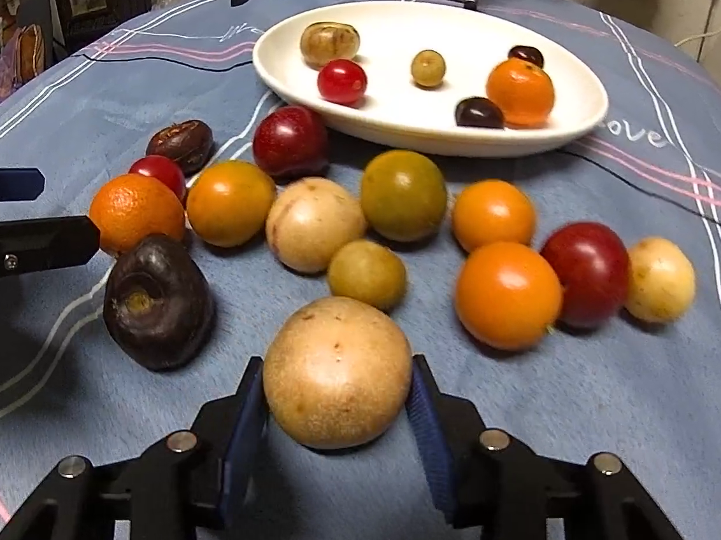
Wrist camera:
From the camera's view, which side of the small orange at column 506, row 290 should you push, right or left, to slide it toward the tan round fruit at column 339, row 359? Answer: right
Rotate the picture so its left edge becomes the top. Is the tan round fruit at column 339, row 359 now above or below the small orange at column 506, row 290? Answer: above
